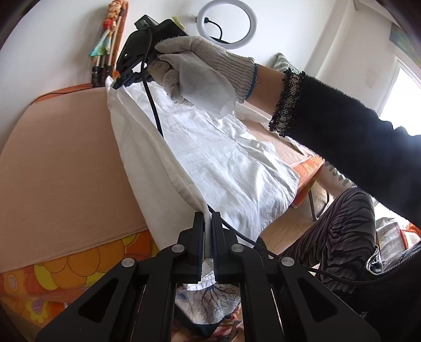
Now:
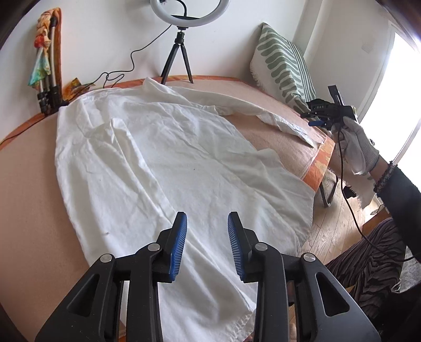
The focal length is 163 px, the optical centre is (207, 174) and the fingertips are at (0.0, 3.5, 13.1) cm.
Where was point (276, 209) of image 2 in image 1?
[270, 174]
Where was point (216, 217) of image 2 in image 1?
[233, 165]
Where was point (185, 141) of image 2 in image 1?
[213, 126]
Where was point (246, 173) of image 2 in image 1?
[252, 150]
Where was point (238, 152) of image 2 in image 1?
[247, 138]
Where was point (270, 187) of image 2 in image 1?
[267, 161]
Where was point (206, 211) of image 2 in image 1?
[227, 161]
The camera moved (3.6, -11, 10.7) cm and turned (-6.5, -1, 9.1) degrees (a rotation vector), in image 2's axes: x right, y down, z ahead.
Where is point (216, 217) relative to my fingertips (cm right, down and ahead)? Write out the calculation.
In image 1: (233, 165)
Lens distortion: small
Without the rotation = (233, 165) rotated by (6.5, 1, -9.1) degrees = (233, 142)
Disparity in y = 142 - 217 = -75 px
Pixels from centre = 142 - 174 = -32 px
Depth = (focal length * move down - pixels from centre * move ahead) / disparity = (163 * (-11) - (-32) * 10.7) / (-75) = (-1793 - (-342.4)) / (-75) = -1450.6 / (-75) = 19.3 cm
Right of the camera: about 1.1 cm
Down from the camera: about 5.3 cm
Offset = (right, down, depth) - fingertips = (1.1, 5.3, 19.3) - (0.0, 3.5, 13.1) = (1.1, 1.8, 6.2) cm
If I closed now, would that point be between the fingertips? no
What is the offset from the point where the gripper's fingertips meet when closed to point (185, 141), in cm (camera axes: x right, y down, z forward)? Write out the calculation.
In image 1: (213, 126)
Lens distortion: too large to triangulate
Estimated depth: about 27.0 cm
Right of the camera = (x - centre x) * depth / focal length = (185 - 207) * 27.0 / 163 = -3.6 cm
Down from the camera = (y - centre y) * depth / focal length = (141 - 174) * 27.0 / 163 = -5.5 cm
Offset = (right, down, depth) - fingertips = (-3.6, -5.5, 27.0) - (0.0, 3.5, 13.1) = (-3.6, -9.0, 13.9) cm
If I closed now, would that point be between the fingertips? no
